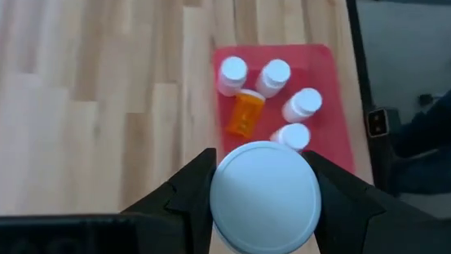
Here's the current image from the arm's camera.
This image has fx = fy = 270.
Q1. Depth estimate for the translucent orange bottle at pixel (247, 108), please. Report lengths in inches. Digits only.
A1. 15.8

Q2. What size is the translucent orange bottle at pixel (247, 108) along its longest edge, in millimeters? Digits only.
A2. 70

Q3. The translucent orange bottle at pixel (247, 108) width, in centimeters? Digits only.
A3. 4.3

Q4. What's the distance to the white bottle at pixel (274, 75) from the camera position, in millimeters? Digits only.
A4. 380

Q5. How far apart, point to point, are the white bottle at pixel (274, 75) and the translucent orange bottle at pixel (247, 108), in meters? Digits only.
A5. 0.064

